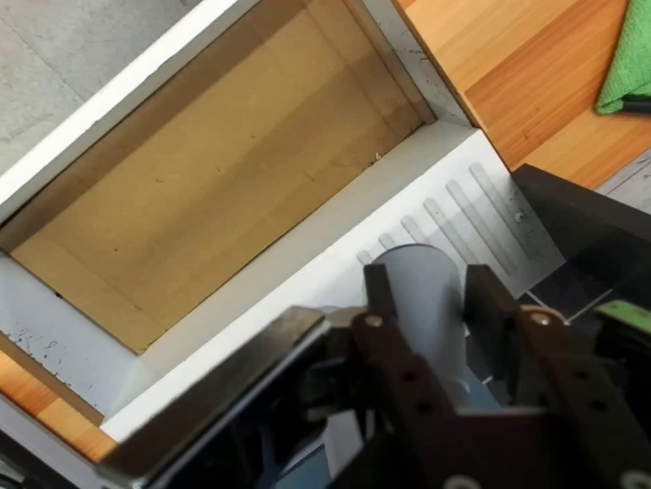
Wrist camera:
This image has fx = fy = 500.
Tell me how far into the scene the nozzle located at <414, 299> sits, measured from the camera. In mm, please. No need to be exact.
Answer:
171 millimeters
Of the two, point <514, 53> and point <43, 66>, which one is farther back?
Answer:
point <43, 66>
How far does the camera sit from point <123, 365>, in mm? No need to be exact.
Answer:
411 millimeters
